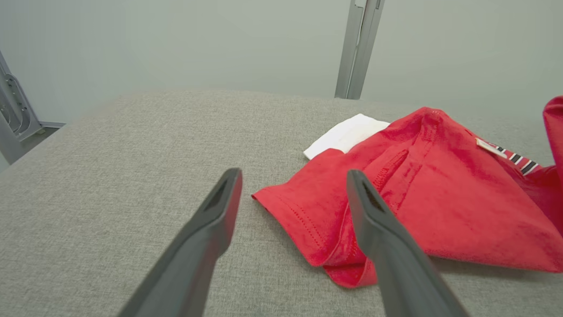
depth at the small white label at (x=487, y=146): 241 mm
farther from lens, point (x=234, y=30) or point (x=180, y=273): Point (x=234, y=30)
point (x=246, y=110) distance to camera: 359 mm
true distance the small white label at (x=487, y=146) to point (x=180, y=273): 286 mm
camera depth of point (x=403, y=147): 254 mm
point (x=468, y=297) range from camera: 165 mm
